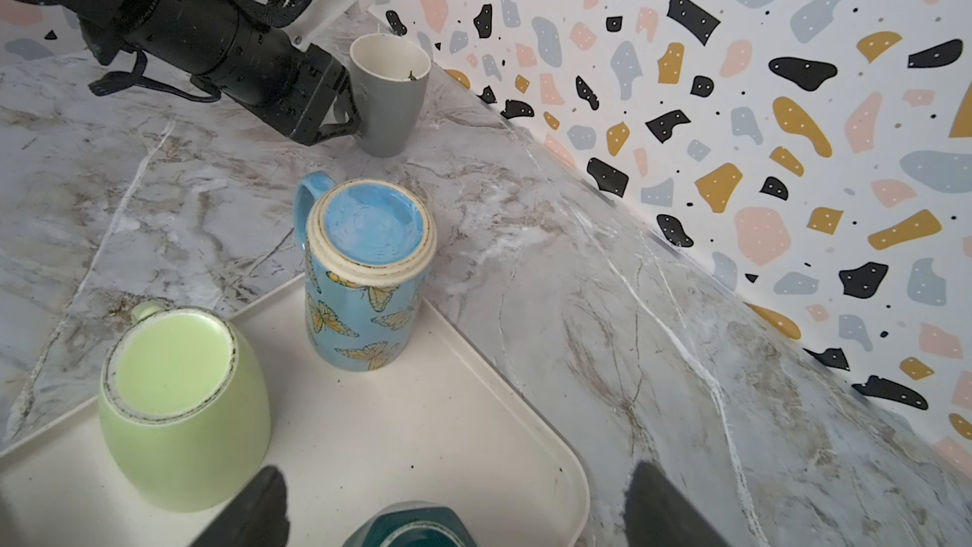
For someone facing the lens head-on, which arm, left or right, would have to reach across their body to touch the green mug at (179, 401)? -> left
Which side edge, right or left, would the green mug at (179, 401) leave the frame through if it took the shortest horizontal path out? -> left
